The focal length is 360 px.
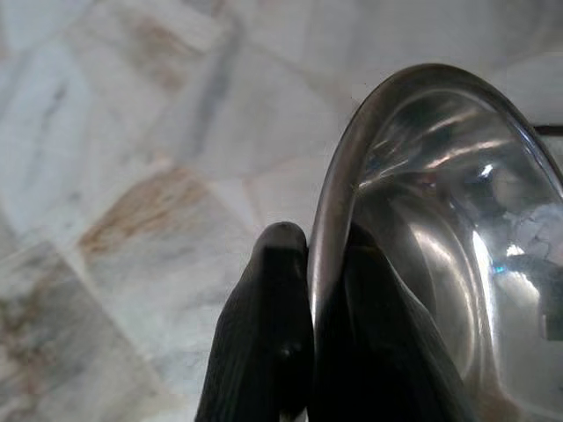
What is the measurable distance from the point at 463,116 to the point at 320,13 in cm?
80.3

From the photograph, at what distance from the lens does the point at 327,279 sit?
0.068 metres

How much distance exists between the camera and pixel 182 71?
82.4 cm

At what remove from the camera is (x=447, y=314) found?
0.163 m

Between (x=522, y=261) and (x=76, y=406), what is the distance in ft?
2.843

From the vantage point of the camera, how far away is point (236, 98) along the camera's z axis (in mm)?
806

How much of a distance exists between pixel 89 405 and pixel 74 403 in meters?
0.035

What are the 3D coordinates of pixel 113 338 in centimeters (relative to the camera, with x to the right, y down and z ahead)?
(-35.5, 25.7, 73.5)

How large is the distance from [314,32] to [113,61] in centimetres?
48.0

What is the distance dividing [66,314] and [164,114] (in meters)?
0.486

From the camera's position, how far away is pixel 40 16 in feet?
2.882

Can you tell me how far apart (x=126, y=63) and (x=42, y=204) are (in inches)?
14.96

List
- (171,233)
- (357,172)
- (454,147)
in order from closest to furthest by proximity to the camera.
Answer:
(357,172)
(454,147)
(171,233)

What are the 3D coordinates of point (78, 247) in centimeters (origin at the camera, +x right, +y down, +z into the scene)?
(-45.5, 7.4, 78.0)

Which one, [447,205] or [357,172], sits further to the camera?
[447,205]

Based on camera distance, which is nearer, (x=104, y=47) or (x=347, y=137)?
(x=347, y=137)

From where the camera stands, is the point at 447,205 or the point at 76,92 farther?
the point at 76,92

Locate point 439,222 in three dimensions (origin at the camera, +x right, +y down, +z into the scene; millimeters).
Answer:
(72, 4, 167)

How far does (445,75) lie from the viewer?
0.380ft

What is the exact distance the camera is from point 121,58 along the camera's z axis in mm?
843

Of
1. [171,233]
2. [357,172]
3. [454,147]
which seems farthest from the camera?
[171,233]

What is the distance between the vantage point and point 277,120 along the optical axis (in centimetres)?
79.1

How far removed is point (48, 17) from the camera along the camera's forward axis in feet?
2.875
